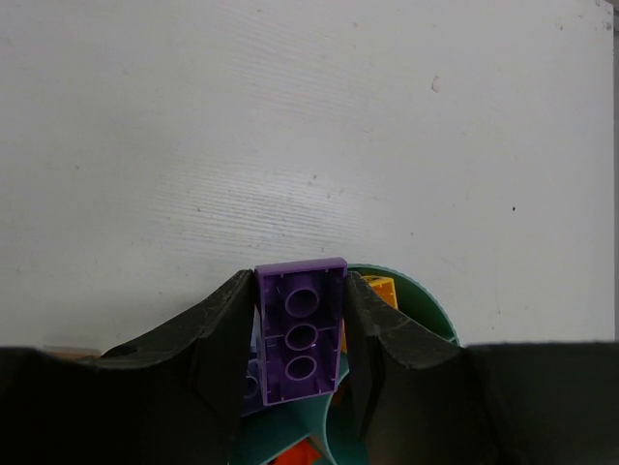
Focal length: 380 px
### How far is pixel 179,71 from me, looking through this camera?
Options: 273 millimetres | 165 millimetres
273 millimetres

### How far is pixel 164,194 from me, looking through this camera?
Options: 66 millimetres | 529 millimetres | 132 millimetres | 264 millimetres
264 millimetres

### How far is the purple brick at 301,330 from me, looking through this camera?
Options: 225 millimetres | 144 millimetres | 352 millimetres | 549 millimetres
144 millimetres

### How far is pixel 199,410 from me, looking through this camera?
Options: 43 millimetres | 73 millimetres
73 millimetres

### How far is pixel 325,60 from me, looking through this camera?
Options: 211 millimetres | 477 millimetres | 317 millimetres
317 millimetres

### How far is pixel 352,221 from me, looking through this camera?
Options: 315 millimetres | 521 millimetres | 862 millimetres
315 millimetres

